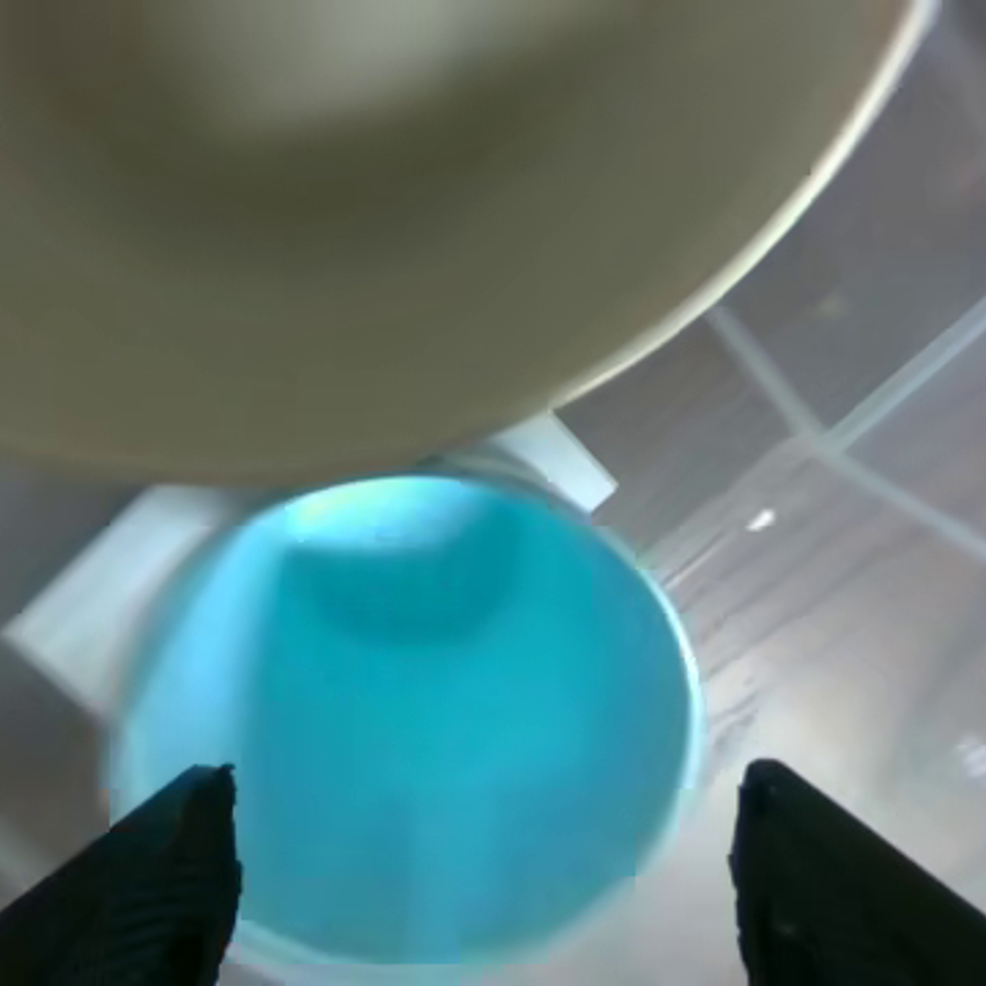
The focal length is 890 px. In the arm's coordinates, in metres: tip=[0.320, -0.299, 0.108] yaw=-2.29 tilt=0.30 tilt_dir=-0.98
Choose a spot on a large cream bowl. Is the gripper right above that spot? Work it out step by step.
Large cream bowl: pixel (269, 190)
Spot straight below the gripper: (423, 566)
Gap right in the picture ≈ -0.028 m
Gap up in the picture ≈ 0.076 m
Picture right, in the arm's axes = (cos(yaw), sin(yaw)) = (cos(-2.29), sin(-2.29)) = (-0.659, -0.752)
Picture up, in the arm's axes = (-sin(yaw), cos(yaw)) = (0.752, -0.659)
Move = gap right × picture right + gap up × picture up = -0.028 × (-0.659, -0.752) + 0.076 × (0.752, -0.659) = (0.076, -0.029) m
Goal = tip + move = (0.320, -0.299) + (0.076, -0.029) = (0.396, -0.328) m
Distance to move = √(0.076² + (-0.029)²) = 0.081 m
Lined up (within 0.02 m)? 0.081 ≥ 0.02, so no
